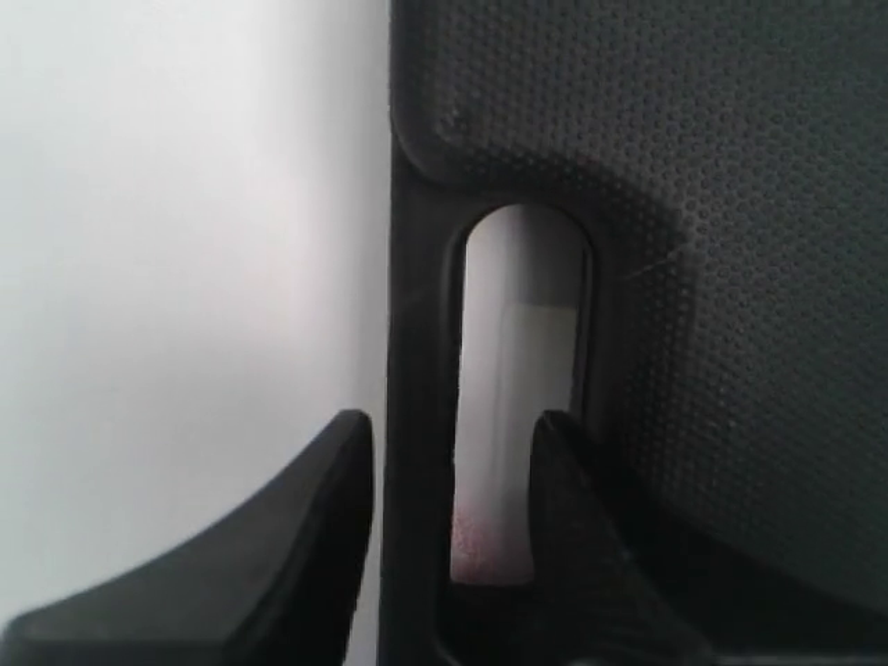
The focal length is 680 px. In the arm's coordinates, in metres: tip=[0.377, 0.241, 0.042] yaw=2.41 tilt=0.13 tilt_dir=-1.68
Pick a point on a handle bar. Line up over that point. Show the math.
Handle bar: pixel (419, 361)
Spot straight below the gripper: (453, 480)
Error right in the image: about -0.007 m
Error up in the image: about 0.022 m
Image right, in the arm's axes = (cos(yaw), sin(yaw)) = (cos(2.41), sin(2.41)) = (-0.744, 0.668)
Image up, in the arm's axes = (-sin(yaw), cos(yaw)) = (-0.668, -0.744)
Move = error right * image right + error up * image up = -0.007 * (-0.744, 0.668) + 0.022 * (-0.668, -0.744) = (-0.009, -0.021) m
New position = tip + move = (0.377, 0.241) + (-0.009, -0.021) = (0.368, 0.220) m
Length of the move = sqrt((-0.009)^2 + (-0.021)^2) = 0.023 m
Lined up to begin with (within 0.02 m)? 0.023 >= 0.02, so no
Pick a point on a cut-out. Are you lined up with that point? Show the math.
Cut-out: pixel (521, 348)
Spot straight below the gripper: (453, 480)
Error right in the image: about 0.014 m
Error up in the image: about 0.010 m
Image right, in the arm's axes = (cos(yaw), sin(yaw)) = (cos(2.41), sin(2.41)) = (-0.744, 0.668)
Image up, in the arm's axes = (-sin(yaw), cos(yaw)) = (-0.668, -0.744)
Move = error right * image right + error up * image up = 0.014 * (-0.744, 0.668) + 0.010 * (-0.668, -0.744) = (-0.017, 0.002) m
New position = tip + move = (0.377, 0.241) + (-0.017, 0.002) = (0.360, 0.243) m
Length of the move = sqrt((-0.017)^2 + 0.002^2) = 0.017 m
Lined up (within 0.02 m)? 0.017 < 0.02, so yes
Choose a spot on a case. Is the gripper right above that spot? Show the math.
Case: pixel (736, 182)
Spot straight below the gripper: (453, 480)
Error right in the image: about 0.041 m
Error up in the image: about 0.055 m
Image right, in the arm's axes = (cos(yaw), sin(yaw)) = (cos(2.41), sin(2.41)) = (-0.744, 0.668)
Image up, in the arm's axes = (-sin(yaw), cos(yaw)) = (-0.668, -0.744)
Move = error right * image right + error up * image up = 0.041 * (-0.744, 0.668) + 0.055 * (-0.668, -0.744) = (-0.067, -0.014) m
New position = tip + move = (0.377, 0.241) + (-0.067, -0.014) = (0.310, 0.227) m
Length of the move = sqrt((-0.067)^2 + (-0.014)^2) = 0.068 m
Lined up (within 0.02 m)? 0.068 >= 0.02, so no
